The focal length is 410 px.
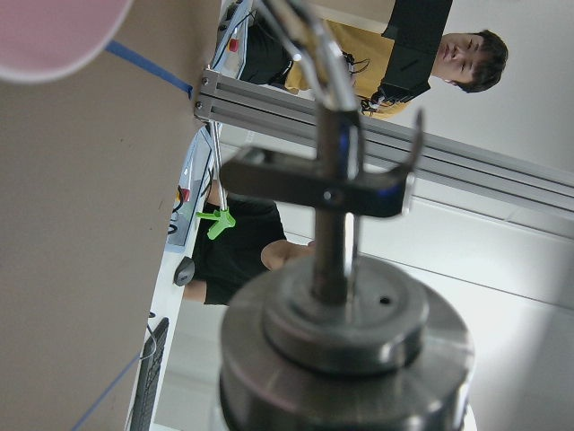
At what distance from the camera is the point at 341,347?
12.4 centimetres

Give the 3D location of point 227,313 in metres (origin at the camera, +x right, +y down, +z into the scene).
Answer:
(-0.022, 0.037, 0.153)

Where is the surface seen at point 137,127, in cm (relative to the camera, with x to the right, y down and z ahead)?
(-15.1, -8.6, 41.6)

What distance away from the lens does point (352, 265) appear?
0.143 metres

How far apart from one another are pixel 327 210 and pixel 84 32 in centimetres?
8.4

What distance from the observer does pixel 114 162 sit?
1.263 ft

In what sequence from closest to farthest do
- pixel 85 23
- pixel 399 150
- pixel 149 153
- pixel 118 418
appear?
pixel 85 23, pixel 149 153, pixel 399 150, pixel 118 418

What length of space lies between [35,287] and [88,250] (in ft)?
0.242

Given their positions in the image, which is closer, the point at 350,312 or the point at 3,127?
the point at 350,312

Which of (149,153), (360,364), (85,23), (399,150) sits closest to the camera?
(85,23)

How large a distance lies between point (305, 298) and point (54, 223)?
0.251 metres

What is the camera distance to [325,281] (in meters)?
0.142

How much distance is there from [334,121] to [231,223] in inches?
43.54

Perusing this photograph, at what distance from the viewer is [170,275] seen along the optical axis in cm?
113.2

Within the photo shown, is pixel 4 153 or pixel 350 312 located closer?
pixel 350 312

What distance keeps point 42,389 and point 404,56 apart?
1.130m

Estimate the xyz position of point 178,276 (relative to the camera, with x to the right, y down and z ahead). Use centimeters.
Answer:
(-31.1, 17.6, 118.2)

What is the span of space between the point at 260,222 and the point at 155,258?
0.984 metres

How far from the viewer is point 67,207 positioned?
12.88 inches

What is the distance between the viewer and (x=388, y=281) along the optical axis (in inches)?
5.94

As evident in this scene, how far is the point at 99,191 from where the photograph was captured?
0.371m

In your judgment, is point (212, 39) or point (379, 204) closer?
point (379, 204)

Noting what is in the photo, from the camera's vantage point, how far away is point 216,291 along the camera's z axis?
5.127ft
